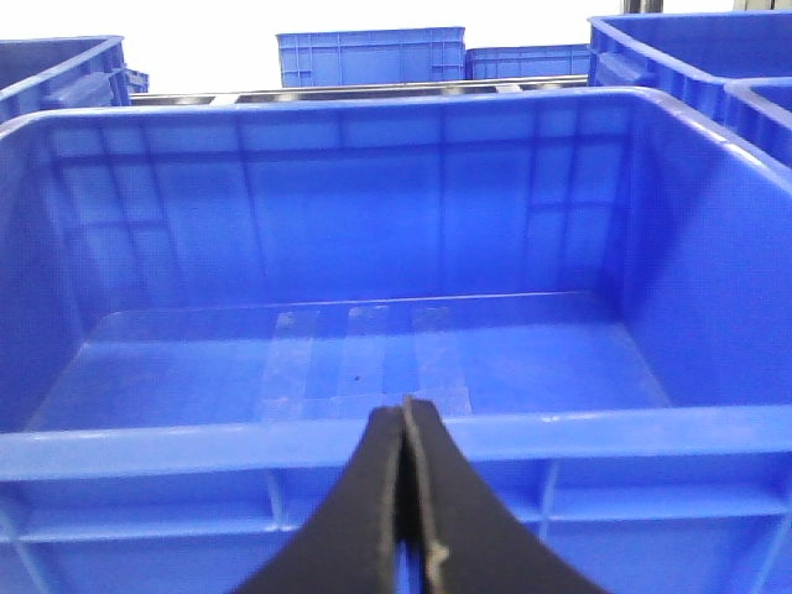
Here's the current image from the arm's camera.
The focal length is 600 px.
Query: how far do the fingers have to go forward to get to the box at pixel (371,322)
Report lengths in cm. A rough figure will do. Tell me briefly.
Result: 31 cm more.
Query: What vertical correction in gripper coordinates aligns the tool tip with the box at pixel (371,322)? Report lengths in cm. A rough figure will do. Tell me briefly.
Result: You'd move 11 cm down.
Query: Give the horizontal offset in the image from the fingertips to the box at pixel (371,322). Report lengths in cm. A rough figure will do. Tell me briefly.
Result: 2 cm left, approximately.
